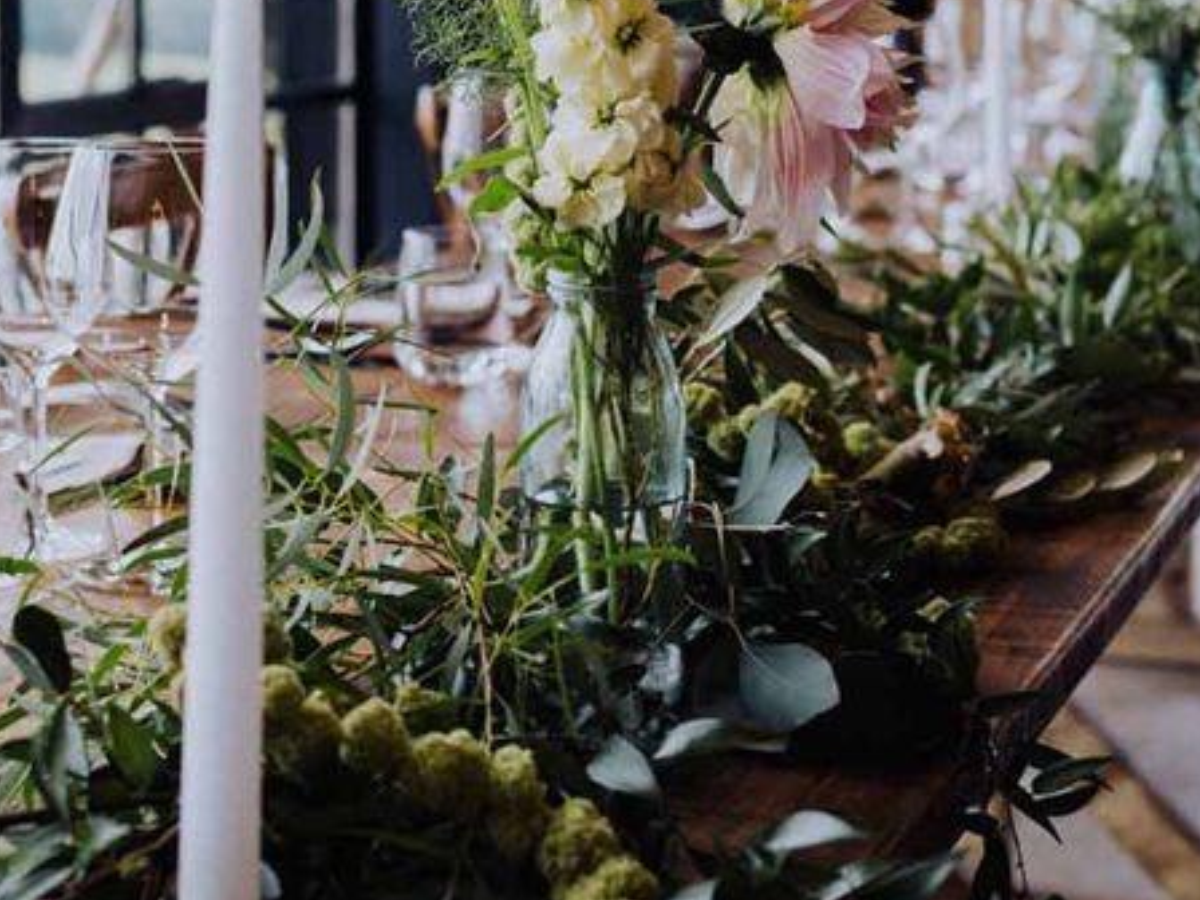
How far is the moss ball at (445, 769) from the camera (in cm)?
91.7
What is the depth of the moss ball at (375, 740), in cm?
92.4
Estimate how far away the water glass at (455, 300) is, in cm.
187.7
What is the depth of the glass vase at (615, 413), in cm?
120.8
